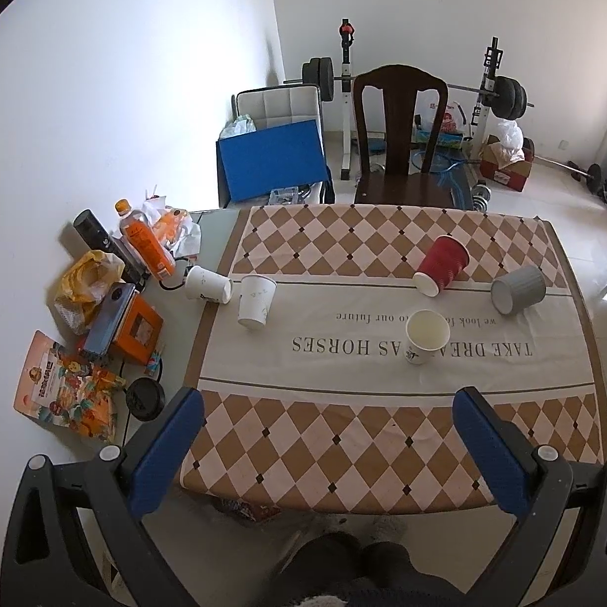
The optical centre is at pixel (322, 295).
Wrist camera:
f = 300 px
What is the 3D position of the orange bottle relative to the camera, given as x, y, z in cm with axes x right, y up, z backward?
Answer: [-40.2, 15.7, -52.7]
